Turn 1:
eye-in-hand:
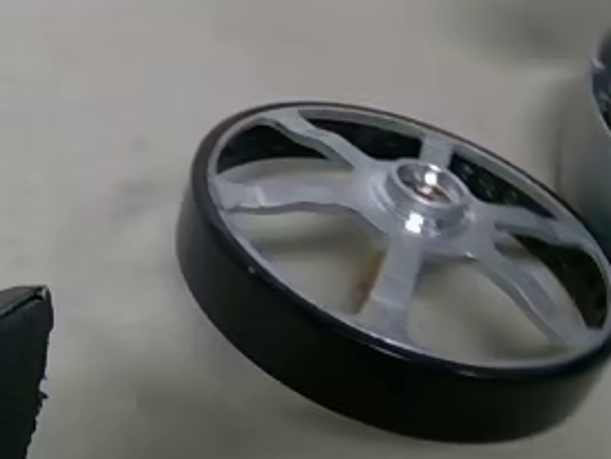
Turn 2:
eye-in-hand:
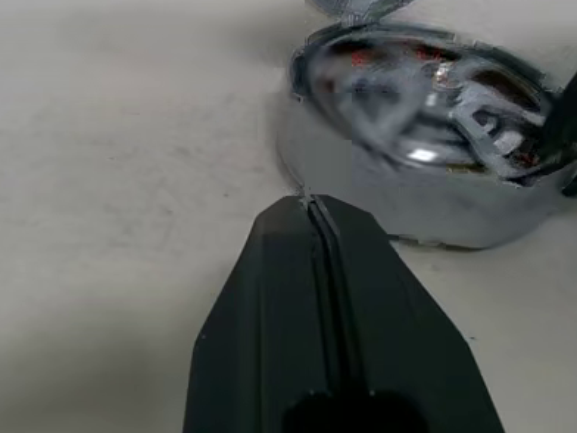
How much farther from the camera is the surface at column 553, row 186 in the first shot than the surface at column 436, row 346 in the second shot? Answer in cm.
15
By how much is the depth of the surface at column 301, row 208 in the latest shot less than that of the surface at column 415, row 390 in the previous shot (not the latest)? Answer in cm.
4
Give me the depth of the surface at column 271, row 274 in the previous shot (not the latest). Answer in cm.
13
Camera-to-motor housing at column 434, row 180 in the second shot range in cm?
15
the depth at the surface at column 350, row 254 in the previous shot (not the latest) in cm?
17
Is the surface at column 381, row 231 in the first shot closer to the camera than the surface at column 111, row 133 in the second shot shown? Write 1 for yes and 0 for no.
1
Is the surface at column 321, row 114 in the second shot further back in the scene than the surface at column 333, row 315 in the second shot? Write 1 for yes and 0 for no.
1
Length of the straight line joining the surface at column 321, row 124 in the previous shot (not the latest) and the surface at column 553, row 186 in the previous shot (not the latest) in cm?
7
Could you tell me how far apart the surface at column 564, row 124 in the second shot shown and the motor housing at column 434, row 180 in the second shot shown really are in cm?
5
